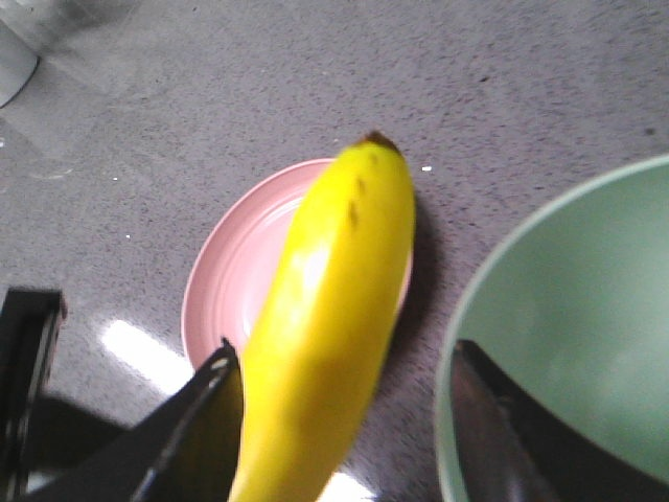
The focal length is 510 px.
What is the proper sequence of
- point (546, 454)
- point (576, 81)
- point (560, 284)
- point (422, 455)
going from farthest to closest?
point (576, 81) > point (422, 455) > point (560, 284) > point (546, 454)

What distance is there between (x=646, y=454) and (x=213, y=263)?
32.3cm

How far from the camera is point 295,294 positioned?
14.9 centimetres

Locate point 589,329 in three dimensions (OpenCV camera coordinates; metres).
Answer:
(0.117, 0.042, 0.242)

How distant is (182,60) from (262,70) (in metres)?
0.18

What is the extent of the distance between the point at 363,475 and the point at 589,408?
13.4 cm

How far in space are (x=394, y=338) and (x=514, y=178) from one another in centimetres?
13.4

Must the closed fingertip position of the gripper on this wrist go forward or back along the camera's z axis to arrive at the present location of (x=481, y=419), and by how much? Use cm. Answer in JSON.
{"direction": "back", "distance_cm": 2.7}

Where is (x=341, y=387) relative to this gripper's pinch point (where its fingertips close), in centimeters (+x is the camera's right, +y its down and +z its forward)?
(0.0, 1.0, 2.9)

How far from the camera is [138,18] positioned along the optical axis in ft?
2.85

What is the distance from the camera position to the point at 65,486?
0.07 meters

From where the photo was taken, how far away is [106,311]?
509 mm

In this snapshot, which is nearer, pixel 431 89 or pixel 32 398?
pixel 32 398

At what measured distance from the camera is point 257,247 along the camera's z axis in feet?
1.43

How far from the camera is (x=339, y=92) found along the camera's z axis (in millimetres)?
490

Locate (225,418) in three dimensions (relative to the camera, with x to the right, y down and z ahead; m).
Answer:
(-0.022, 0.034, 0.098)

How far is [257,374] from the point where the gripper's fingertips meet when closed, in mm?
41

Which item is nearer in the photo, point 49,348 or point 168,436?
point 168,436

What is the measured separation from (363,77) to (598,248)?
12.30 inches

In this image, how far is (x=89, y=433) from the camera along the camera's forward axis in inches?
6.96

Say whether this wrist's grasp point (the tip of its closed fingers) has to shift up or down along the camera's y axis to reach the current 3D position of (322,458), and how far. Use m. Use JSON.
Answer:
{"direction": "down", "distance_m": 0.031}

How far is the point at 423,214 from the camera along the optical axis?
368 millimetres

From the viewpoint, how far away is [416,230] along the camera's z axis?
0.36 meters

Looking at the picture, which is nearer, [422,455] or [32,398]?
[32,398]

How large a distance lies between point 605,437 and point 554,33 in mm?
294

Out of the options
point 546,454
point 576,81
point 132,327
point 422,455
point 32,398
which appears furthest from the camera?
point 132,327

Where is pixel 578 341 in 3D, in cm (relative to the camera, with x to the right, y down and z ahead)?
(11.2, 4.7, 24.1)
